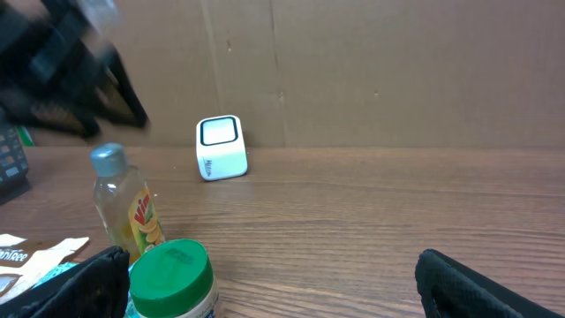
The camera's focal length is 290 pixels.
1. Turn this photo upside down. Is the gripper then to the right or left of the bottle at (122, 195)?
left
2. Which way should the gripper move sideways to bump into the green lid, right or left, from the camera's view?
left
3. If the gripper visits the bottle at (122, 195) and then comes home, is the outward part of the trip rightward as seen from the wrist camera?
no
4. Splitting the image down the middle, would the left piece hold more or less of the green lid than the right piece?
more
